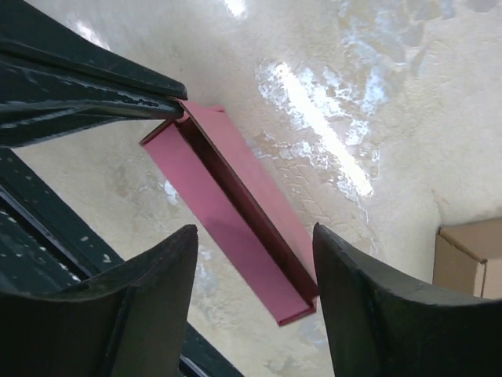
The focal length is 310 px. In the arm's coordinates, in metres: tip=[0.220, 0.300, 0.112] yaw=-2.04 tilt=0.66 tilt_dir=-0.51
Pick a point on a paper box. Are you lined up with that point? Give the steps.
Paper box: pixel (227, 196)
Going straight down, the gripper lands at: (254, 227)
Gap right in the image ~ -0.013 m
Gap up in the image ~ 0.016 m
Image right, in the arm's axes = (cos(yaw), sin(yaw)) = (cos(-2.04), sin(-2.04)) = (-0.452, -0.892)
Image up, in the arm's axes = (-sin(yaw), cos(yaw)) = (0.892, -0.452)
Move = gap right * image right + gap up * image up = -0.013 * (-0.452, -0.892) + 0.016 * (0.892, -0.452) = (0.020, 0.004) m
New position = tip + move = (0.220, 0.300) + (0.020, 0.004) = (0.240, 0.304) m
Length of the move = sqrt(0.020**2 + 0.004**2) = 0.02040 m
Lined up (within 0.02 m)? 0.02040 >= 0.02, so no
